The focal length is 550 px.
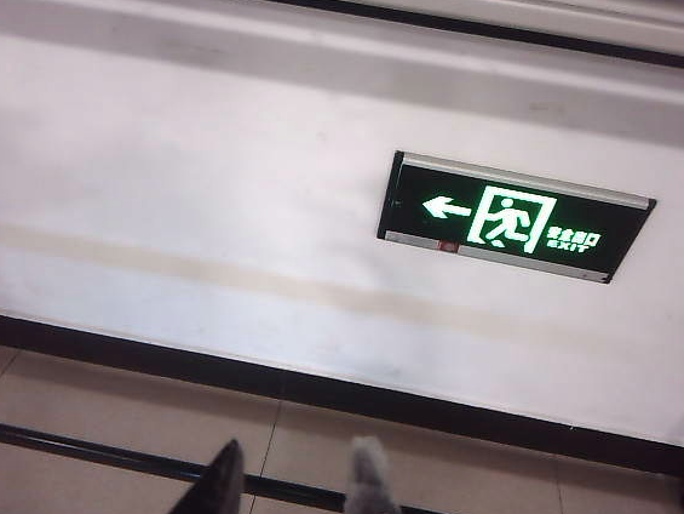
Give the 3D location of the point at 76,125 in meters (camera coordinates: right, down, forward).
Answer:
(-0.404, -0.201, 0.841)

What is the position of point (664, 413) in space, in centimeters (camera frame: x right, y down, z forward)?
(61.9, 30.1, 107.0)

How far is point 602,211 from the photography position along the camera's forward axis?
0.790 meters

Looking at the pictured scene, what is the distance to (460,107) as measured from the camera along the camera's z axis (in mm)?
729

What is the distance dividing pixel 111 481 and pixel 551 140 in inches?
37.83

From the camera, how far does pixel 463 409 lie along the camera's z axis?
1143 mm

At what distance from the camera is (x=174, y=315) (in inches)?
43.11

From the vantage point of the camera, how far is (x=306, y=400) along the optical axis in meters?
1.198

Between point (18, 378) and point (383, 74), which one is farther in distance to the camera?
point (18, 378)

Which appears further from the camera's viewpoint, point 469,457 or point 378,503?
point 469,457

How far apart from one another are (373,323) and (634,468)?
669 millimetres

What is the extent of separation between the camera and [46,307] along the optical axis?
1.134 m

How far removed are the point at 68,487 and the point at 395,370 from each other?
645 millimetres

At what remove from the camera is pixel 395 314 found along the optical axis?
1.002 m

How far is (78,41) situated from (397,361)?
765mm

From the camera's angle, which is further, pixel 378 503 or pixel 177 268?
pixel 177 268

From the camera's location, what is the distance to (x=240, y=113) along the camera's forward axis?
78.5 cm

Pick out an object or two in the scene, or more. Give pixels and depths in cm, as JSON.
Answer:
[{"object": "tiled floor", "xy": [93, 404], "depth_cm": 114.3}, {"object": "lit green exit sign", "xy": [515, 217], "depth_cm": 81.9}, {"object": "dark skirting strip", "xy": [311, 387], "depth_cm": 116.4}]
